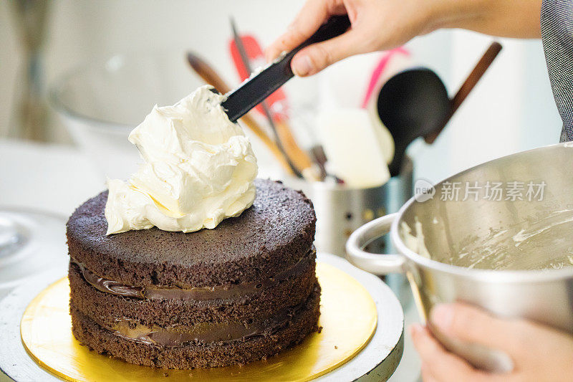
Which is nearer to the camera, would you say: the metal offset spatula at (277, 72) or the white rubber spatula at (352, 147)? The metal offset spatula is closer.
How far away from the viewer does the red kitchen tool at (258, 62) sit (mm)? It's roughly 850mm from the lens.
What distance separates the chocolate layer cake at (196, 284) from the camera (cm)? 58cm or so.
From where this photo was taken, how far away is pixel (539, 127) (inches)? I'd estimate 38in.
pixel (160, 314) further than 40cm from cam Yes
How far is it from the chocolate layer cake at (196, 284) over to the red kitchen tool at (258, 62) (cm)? That's roughly 32cm.
